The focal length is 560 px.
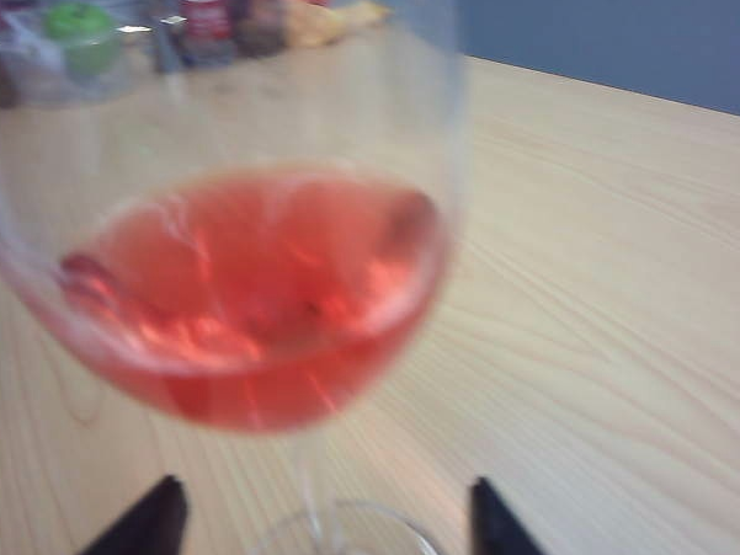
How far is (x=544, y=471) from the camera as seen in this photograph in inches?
8.41

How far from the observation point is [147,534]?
3.60 inches

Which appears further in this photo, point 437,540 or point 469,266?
point 469,266

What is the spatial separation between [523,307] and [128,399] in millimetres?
203

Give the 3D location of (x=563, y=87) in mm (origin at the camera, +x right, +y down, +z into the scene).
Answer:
(220, -216, 637)

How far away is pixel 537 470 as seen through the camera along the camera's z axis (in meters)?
0.21

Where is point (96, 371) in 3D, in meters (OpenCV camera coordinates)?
(-0.129, 0.044, 0.270)

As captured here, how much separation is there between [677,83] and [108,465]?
0.62 m

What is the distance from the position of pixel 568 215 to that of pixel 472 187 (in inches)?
3.18

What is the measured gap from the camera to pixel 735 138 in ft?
1.55

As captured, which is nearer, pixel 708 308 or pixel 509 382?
pixel 509 382

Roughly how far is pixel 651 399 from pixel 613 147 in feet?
0.99

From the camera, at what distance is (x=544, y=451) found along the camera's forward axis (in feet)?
0.73

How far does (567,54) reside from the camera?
682mm

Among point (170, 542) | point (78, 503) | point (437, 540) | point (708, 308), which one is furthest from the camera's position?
point (708, 308)

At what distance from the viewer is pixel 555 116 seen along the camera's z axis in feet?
1.82

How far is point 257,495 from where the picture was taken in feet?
0.71

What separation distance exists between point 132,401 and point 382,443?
0.12 m

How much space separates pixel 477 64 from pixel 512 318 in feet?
1.85

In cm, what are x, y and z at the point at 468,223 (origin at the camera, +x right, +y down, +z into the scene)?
(6.8, -3.7, 38.4)

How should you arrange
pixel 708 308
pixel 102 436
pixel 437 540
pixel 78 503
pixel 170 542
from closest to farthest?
1. pixel 170 542
2. pixel 437 540
3. pixel 78 503
4. pixel 102 436
5. pixel 708 308

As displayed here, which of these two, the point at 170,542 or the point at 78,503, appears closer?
the point at 170,542

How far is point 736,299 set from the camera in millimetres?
290
